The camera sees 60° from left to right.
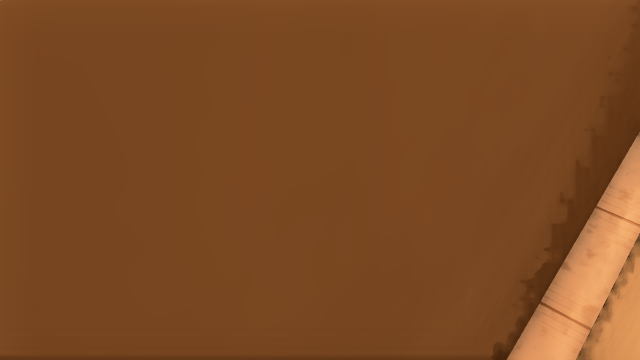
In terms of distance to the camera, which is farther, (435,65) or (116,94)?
(435,65)

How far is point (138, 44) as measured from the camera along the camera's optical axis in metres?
0.080

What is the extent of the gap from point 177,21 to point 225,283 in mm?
64

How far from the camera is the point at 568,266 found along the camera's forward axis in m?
1.153

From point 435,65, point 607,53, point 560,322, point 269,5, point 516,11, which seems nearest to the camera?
point 269,5

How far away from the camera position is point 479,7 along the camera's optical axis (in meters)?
0.178

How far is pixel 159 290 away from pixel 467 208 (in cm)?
20.3

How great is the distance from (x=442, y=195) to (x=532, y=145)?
141mm

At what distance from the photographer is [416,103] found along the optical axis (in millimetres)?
171

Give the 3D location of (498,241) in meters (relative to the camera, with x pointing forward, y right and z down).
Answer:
(0.399, 0.128, 0.044)

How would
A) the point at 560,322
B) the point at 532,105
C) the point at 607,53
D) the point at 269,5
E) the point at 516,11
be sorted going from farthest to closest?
the point at 560,322 > the point at 607,53 > the point at 532,105 > the point at 516,11 > the point at 269,5

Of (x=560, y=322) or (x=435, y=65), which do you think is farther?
(x=560, y=322)

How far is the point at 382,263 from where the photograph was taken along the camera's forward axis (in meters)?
0.210

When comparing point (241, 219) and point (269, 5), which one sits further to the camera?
point (241, 219)

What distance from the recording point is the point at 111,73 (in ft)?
0.256

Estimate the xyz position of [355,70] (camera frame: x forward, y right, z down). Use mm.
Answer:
(132, 8, -26)

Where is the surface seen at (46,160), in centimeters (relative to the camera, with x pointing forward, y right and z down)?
(7.6, -3.7, -0.3)

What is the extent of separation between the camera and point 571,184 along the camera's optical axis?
63.2cm

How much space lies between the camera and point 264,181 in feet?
0.398

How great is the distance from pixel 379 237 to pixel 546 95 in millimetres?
178

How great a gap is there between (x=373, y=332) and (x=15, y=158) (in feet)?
0.631

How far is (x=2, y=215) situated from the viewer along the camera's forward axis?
74 mm

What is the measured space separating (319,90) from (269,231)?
3.5 cm
